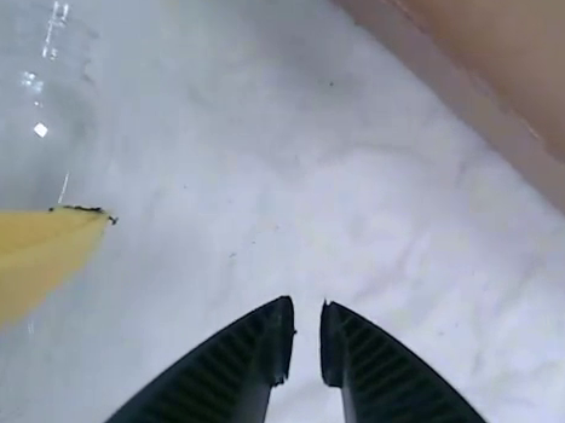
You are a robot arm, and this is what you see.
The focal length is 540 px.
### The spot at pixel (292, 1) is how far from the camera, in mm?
Maybe 158 millimeters.

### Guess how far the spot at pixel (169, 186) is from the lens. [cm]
16.9 centimeters, roughly.

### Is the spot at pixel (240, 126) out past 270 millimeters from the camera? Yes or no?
no

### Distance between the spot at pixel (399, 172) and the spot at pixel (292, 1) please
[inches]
Around 2.3 inches.

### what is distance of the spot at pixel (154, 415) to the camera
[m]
It's roughly 0.092 meters from the lens.

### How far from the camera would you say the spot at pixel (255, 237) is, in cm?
Close to 17.2 centimeters.

